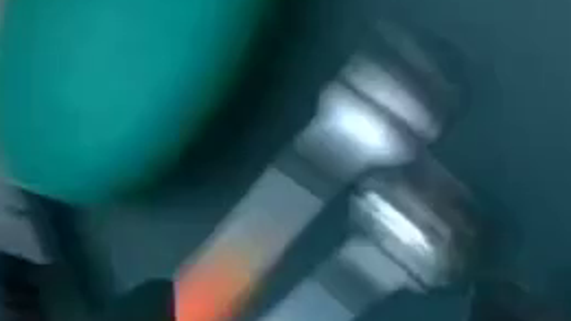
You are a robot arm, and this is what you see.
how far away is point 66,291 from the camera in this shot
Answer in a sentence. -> Its depth is about 42.3 centimeters.
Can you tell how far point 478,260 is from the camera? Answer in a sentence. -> Point 478,260 sits about 27.2 centimeters away.
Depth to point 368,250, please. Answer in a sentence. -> It's 30.0 centimeters away.
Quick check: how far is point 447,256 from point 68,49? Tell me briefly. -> Approximately 29.8 centimeters.
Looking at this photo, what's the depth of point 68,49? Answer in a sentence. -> I'd say 46.5 centimeters.
